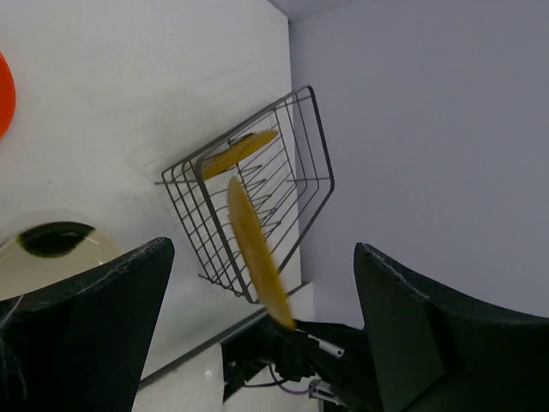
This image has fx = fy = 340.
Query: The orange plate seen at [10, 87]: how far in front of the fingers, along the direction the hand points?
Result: About 217 mm
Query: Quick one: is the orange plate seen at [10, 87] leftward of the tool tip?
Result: Yes
